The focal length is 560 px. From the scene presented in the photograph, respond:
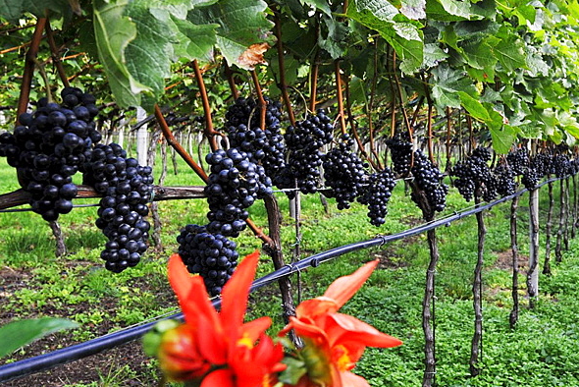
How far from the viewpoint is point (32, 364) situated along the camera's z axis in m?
0.89

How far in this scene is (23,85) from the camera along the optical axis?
3.30 feet

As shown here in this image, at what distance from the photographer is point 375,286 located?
22.8 ft

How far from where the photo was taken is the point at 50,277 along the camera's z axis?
7057 mm

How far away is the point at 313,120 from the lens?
1.86 metres

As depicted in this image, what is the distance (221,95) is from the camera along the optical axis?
585 cm

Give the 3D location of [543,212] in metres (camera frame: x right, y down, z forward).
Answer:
(6.42, 0.49, 13.45)

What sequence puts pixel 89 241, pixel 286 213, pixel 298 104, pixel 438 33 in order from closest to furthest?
1. pixel 438 33
2. pixel 298 104
3. pixel 89 241
4. pixel 286 213

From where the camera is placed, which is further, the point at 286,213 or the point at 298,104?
the point at 286,213

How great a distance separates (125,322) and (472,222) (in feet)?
25.9

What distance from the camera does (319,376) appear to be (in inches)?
16.4

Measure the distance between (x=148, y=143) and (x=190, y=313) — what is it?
39.1 ft

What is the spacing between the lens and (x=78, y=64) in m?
4.55

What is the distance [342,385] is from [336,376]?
1cm

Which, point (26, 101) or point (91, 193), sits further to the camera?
point (91, 193)

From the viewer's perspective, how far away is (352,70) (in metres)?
2.30

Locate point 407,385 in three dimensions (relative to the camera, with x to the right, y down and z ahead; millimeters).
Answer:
(887, 1437, 4082)

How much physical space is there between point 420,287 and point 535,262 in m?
1.39

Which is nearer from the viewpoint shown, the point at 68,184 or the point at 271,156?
the point at 68,184

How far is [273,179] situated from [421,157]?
138cm

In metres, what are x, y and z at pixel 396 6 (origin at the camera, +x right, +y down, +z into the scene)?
(0.26, -0.45, 1.32)

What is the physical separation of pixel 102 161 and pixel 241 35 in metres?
0.37

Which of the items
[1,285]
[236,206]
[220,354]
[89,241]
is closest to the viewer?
[220,354]
